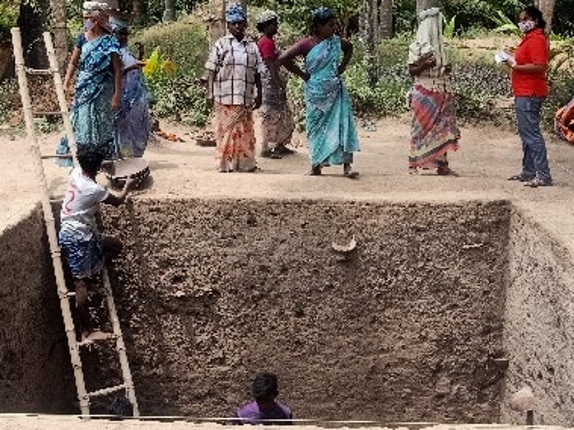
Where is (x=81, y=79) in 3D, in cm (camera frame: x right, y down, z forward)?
(-152, -100, 647)

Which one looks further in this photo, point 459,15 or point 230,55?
point 459,15

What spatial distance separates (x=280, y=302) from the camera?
6.52m

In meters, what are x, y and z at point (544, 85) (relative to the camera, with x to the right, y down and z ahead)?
(1.90, -0.96, 6.54)

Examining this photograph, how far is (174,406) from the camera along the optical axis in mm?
6768

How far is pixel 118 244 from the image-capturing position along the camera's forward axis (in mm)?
5909

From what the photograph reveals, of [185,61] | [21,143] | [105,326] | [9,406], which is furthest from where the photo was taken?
[185,61]

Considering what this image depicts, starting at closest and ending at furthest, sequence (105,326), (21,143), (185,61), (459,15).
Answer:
(105,326) < (21,143) < (185,61) < (459,15)

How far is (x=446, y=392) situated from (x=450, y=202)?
1454 mm

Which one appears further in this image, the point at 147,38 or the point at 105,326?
the point at 147,38

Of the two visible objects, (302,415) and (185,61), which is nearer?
(302,415)

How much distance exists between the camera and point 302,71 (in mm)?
7022

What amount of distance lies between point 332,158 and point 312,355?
1.51 metres

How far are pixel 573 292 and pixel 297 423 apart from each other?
2291mm

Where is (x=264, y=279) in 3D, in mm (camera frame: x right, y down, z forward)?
(-165, 460, 6438)

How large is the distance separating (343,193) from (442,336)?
1263 mm

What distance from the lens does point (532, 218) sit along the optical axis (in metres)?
5.85

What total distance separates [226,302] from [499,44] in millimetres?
11595

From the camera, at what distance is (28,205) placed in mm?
5811

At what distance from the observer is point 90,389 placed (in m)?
6.58

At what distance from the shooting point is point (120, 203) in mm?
5749

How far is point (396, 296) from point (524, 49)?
2023 millimetres

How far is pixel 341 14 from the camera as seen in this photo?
1588cm
